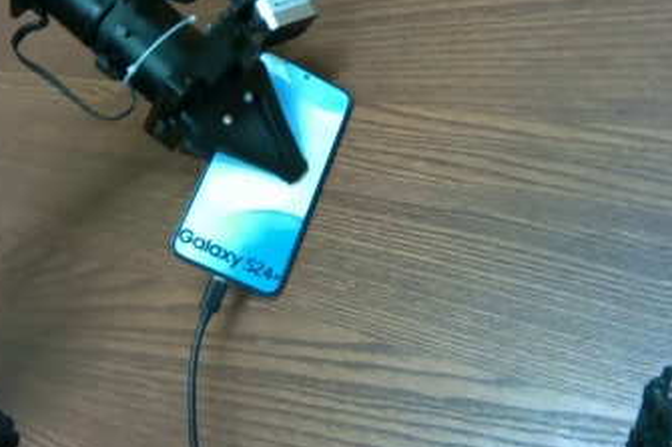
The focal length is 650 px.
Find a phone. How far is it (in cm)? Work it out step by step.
Location: (245, 221)
Endpoints: (218, 153), (317, 197)
Size in the image = √((317 - 218)² + (197 - 153)²) = 108 px
Actual size ≈ 7.2 cm
Depth = focal length · actual size / size in the image = 650 · 7.2 / 108 = 43.3 cm
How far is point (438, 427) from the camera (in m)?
0.348
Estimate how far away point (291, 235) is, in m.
0.429
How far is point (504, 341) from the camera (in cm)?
35.7
